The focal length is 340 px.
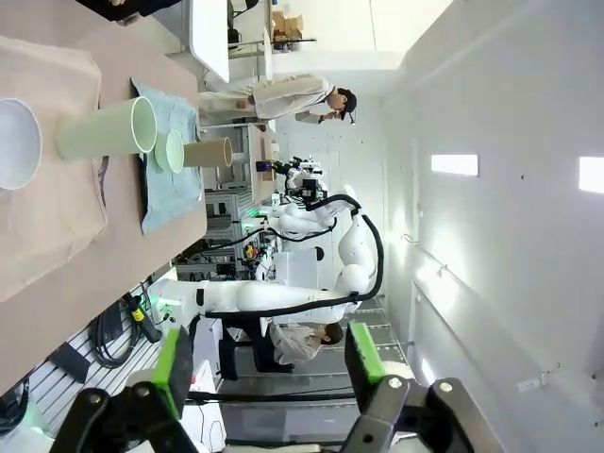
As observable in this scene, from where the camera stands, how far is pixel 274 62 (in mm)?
3792

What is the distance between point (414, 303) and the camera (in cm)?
427.3

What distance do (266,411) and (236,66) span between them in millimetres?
4081

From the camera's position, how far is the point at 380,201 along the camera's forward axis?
5.238m

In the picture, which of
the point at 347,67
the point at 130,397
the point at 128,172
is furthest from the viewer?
the point at 347,67

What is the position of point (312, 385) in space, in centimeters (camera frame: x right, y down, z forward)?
(23.1, 193.6, 408.5)

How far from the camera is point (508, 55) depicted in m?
1.766

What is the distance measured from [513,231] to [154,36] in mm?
3159

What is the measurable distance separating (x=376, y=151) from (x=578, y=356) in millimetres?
4339

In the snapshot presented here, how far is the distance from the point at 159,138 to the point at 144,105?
328 mm

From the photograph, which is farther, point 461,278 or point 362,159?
point 362,159

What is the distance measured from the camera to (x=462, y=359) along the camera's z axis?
9.174ft

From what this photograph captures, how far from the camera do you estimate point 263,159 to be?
9.556 feet

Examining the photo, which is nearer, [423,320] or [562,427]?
[562,427]

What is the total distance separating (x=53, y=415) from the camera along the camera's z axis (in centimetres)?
51.7

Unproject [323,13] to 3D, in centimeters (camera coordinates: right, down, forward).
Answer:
(44.7, -345.6, 462.0)

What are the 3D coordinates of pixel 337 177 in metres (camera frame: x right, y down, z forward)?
(0.669, -0.875, 5.306)

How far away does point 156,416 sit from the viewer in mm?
85

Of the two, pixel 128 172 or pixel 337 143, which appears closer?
pixel 128 172

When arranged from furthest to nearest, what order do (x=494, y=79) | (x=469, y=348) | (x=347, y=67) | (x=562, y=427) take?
(x=347, y=67) > (x=469, y=348) > (x=494, y=79) > (x=562, y=427)

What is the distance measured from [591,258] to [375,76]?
353.5cm

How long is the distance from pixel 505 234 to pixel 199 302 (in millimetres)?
2093

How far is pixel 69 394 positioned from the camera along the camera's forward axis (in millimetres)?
587
